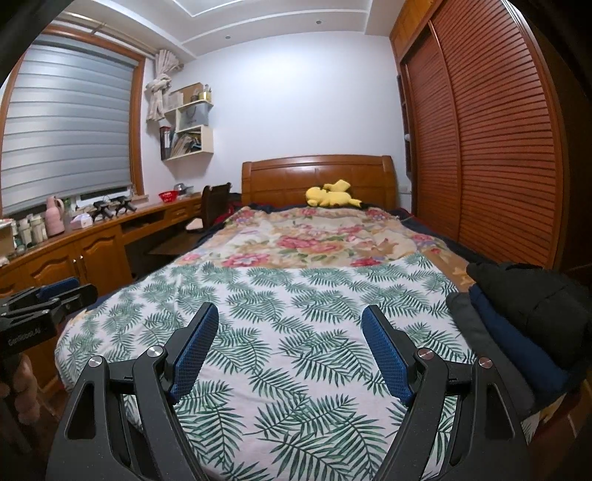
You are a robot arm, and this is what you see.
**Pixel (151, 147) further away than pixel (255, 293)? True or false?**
True.

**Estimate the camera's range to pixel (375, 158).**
About 1.94m.

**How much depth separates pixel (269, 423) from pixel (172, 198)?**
About 1.71m.

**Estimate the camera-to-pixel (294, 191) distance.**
About 2.06m.

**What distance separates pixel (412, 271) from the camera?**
About 0.72m.

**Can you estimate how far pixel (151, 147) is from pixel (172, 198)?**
About 0.61m.

